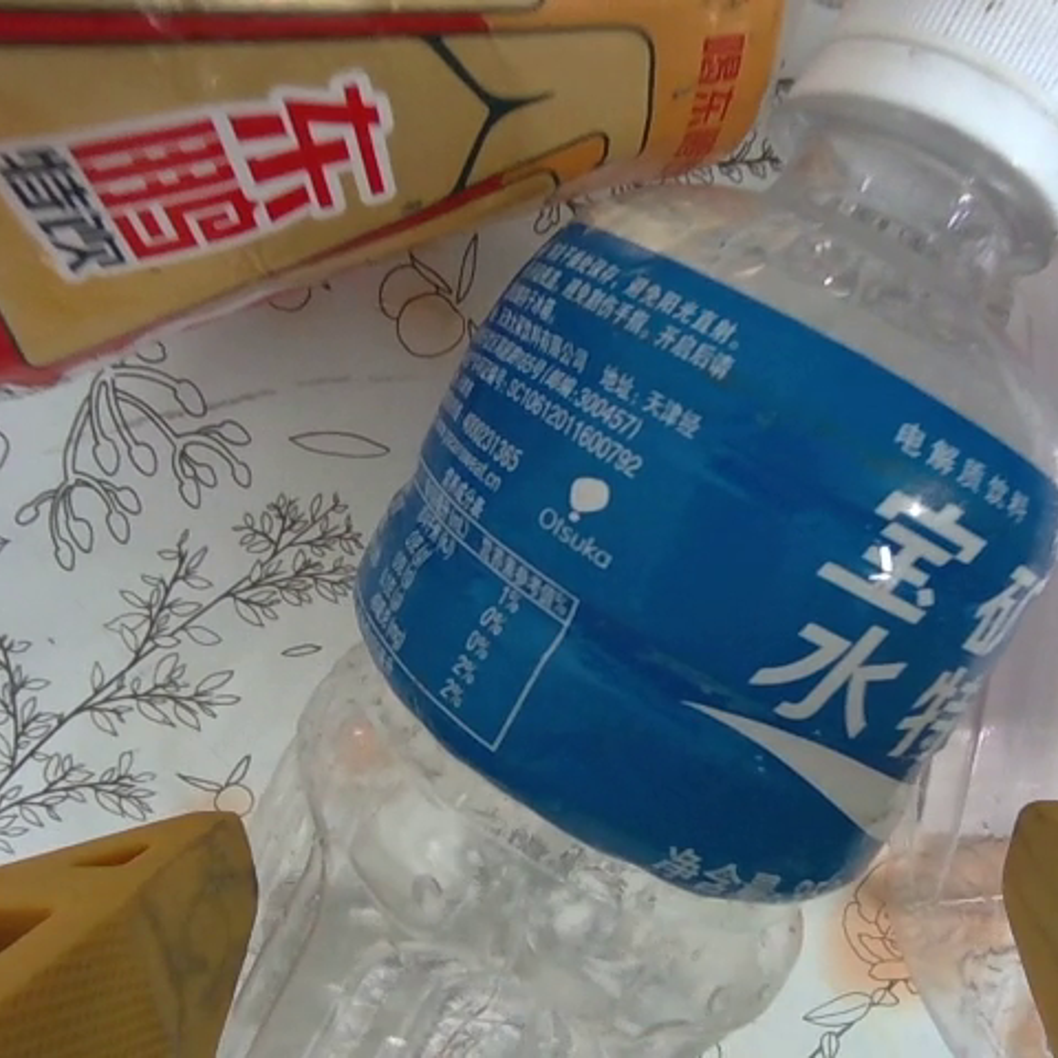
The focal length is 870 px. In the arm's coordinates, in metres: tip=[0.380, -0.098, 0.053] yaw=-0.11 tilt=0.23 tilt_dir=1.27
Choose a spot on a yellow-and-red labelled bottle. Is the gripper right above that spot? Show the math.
Yellow-and-red labelled bottle: at (247, 155)
Where the gripper would land: (616, 693)
Offset right in the picture: about -0.030 m
Offset up in the picture: about 0.069 m
Picture right, in the arm's axes = (cos(yaw), sin(yaw)) = (cos(-0.11), sin(-0.11)) = (0.994, -0.110)
Picture up, in the arm's axes = (-sin(yaw), cos(yaw)) = (0.110, 0.994)
Move = offset right * picture right + offset up * picture up = -0.030 * (0.994, -0.110) + 0.069 * (0.110, 0.994) = (-0.022, 0.072) m
Goal = tip + move = (0.380, -0.098) + (-0.022, 0.072) = (0.358, -0.026) m
Length of the move = sqrt((-0.022)^2 + 0.072^2) = 0.075 m
Lined up (within 0.02 m)? 0.075 >= 0.02, so no
